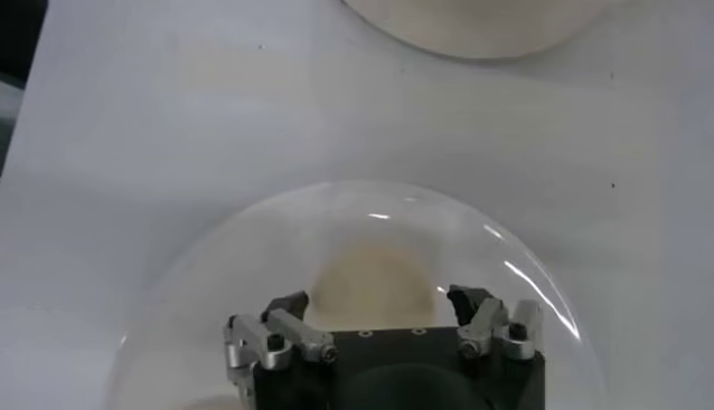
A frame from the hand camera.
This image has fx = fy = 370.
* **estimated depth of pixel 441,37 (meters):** 0.28
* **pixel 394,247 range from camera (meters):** 0.25
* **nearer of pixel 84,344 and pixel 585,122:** pixel 84,344
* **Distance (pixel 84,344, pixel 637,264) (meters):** 0.39
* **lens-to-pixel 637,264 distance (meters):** 0.28
